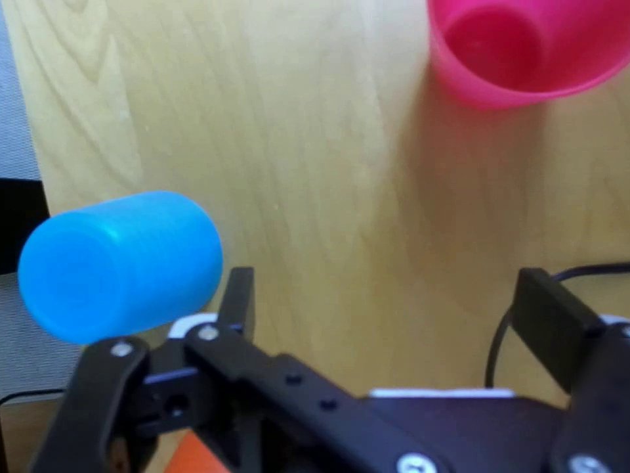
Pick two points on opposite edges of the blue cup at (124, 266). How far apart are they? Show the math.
Real size ≈ 10.1 cm
Opposite edges: (21, 292), (220, 242)
Apparent size = √((220 − 21)² + (292 − 242)²) = 205 px
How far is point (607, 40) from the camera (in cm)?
18.7
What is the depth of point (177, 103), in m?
0.27
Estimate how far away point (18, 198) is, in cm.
51.4
